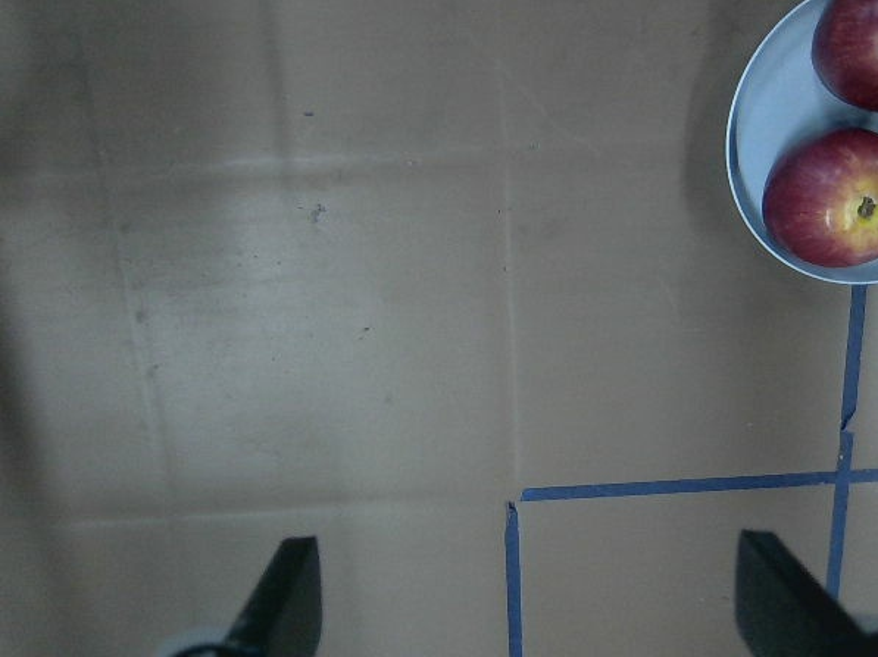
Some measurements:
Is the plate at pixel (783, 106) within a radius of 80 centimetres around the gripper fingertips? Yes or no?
yes
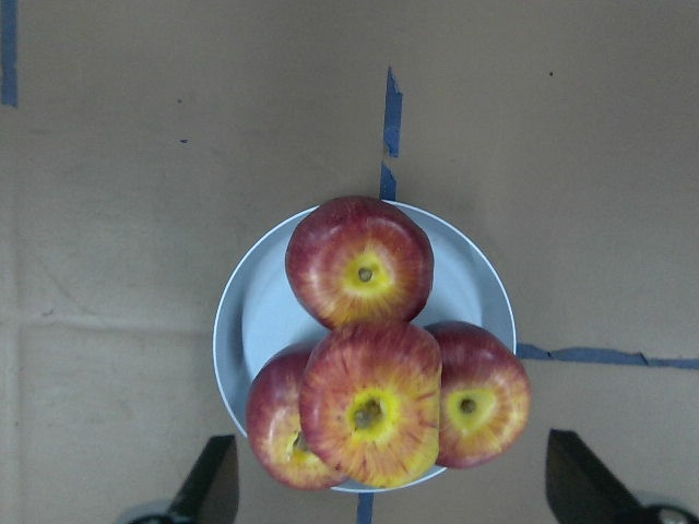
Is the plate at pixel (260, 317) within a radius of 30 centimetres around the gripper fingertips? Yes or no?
yes
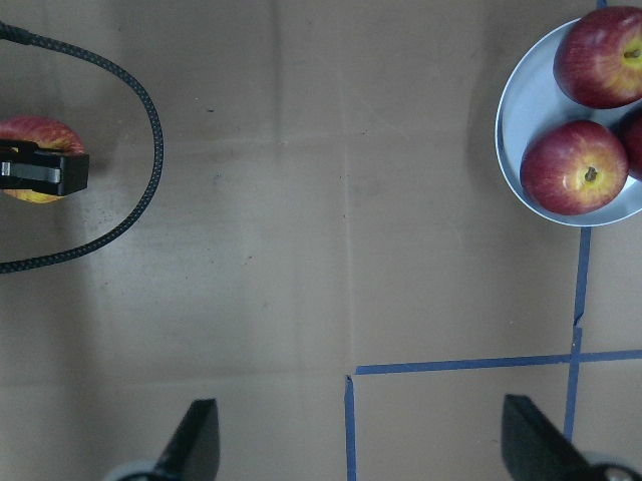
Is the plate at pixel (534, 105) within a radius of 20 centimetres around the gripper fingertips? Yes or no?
no
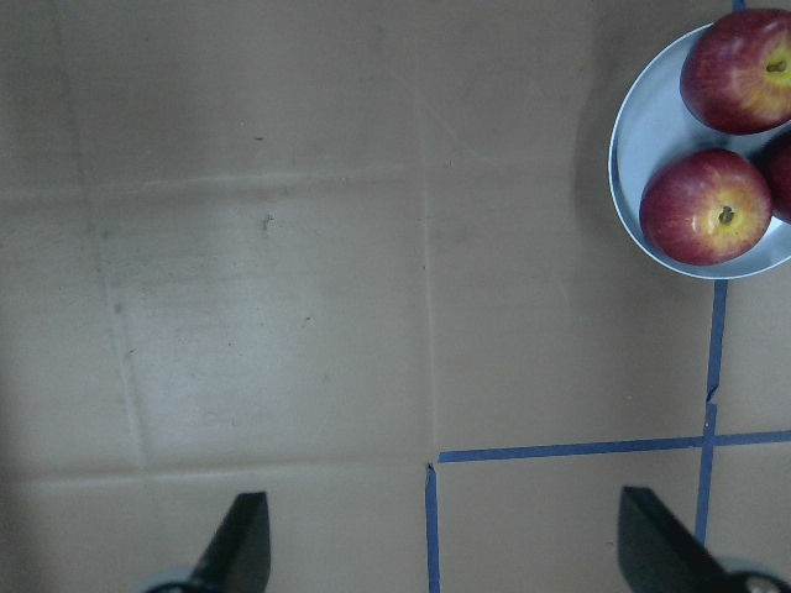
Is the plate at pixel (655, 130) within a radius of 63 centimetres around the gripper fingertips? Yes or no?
yes
